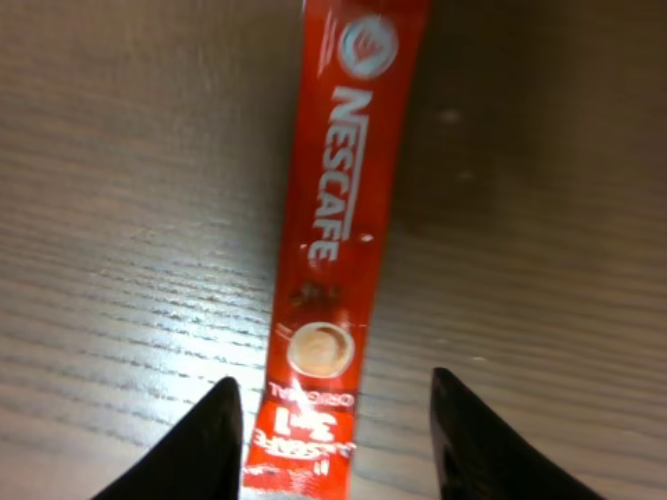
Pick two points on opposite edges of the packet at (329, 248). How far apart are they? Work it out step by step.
Actual span ≈ 2.8 cm
Edges: (282, 242), (379, 255)
Apparent span = √((379 − 282)² + (255 − 242)²) = 98 px
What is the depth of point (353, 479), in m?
0.149
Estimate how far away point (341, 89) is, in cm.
11.8
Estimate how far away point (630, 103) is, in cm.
13.2
